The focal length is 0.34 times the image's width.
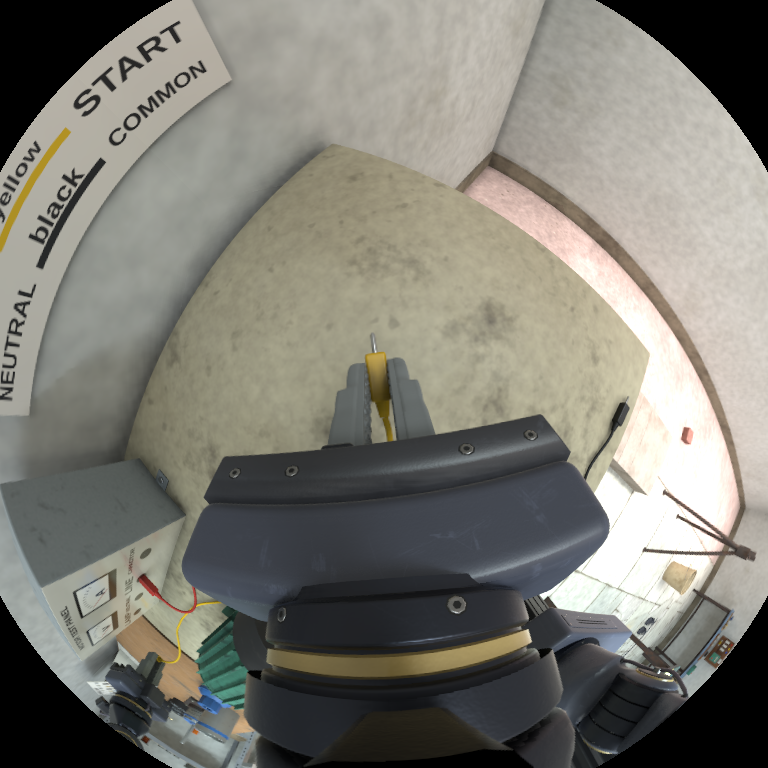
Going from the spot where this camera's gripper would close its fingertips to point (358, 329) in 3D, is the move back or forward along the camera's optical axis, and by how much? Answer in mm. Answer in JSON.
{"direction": "forward", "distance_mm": 99}

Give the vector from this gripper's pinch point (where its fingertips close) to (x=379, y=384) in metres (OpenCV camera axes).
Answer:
(0.001, 0.006, -0.006)

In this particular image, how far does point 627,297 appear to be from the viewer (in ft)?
3.473

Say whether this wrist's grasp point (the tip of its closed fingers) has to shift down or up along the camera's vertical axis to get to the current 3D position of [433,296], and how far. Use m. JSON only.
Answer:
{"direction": "up", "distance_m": 0.085}

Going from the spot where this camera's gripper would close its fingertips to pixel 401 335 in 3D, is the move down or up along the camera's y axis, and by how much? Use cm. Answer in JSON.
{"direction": "up", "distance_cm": 4.3}

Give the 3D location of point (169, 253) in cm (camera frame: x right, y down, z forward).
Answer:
(-25.8, -15.7, 21.6)

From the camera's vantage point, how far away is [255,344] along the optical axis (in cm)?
26.6

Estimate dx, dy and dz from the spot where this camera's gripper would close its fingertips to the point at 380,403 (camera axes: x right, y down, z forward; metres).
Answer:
(0.001, 0.018, -0.004)

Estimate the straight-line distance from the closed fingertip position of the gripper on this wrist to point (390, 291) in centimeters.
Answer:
13.5

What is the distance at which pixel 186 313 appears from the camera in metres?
0.273

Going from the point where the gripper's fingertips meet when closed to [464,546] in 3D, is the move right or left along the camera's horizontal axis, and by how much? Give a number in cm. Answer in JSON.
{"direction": "right", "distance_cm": 2.0}

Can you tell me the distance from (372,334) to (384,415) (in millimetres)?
51

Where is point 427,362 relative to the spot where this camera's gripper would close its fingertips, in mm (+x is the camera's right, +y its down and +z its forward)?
(46, -16, 94)

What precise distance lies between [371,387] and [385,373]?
12 millimetres

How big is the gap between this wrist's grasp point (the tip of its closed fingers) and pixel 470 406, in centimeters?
13.1

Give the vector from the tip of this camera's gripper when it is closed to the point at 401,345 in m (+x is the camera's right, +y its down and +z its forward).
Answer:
(0.021, -0.032, 0.096)

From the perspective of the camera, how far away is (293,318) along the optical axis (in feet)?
0.872

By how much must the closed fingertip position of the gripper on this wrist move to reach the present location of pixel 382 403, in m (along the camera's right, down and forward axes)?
(0.003, 0.018, -0.004)

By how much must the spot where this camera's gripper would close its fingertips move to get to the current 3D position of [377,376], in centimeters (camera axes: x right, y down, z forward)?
(0.0, 0.1, -0.6)
